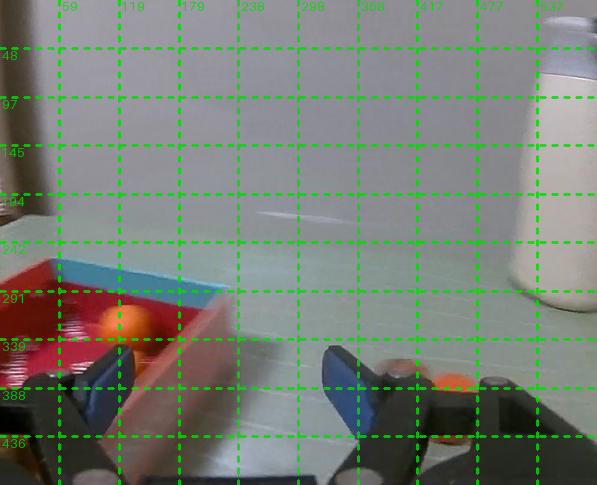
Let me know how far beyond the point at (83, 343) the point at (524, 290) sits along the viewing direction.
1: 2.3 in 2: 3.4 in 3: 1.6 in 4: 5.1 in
2
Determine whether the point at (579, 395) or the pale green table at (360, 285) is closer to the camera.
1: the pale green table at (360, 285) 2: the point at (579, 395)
2
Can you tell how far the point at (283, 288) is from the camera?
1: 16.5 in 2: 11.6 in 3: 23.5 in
1
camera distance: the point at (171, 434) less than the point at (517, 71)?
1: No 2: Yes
2
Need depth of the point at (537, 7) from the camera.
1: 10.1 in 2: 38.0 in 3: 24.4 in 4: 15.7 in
4
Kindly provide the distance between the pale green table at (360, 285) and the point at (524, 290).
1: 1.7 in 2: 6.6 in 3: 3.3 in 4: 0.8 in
2
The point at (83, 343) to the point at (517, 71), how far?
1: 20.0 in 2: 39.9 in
1
